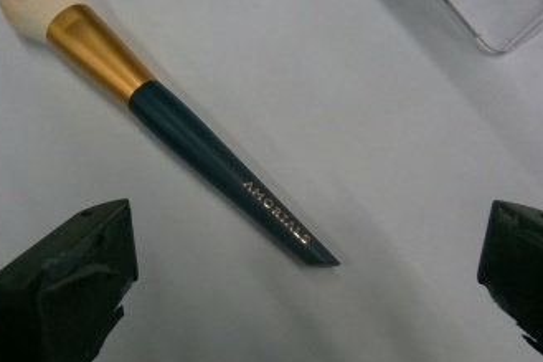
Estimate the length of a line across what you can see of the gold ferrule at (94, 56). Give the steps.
Actual size ~ 2.0 cm
Opposite edges: (81, 70), (116, 35)
Apparent size = sqrt((116 - 81)**2 + (70 - 35)**2) = 49 px
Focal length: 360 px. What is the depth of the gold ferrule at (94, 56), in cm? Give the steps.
Depth = focal length * actual size / apparent size = 360 * 2.0 / 49 = 14.7 cm
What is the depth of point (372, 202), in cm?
14.3
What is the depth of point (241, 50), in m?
0.15
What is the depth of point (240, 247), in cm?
14.1
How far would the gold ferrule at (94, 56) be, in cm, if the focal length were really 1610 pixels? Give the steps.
Depth = focal length * actual size / apparent size = 1610 * 2.0 / 49 = 65.7 cm
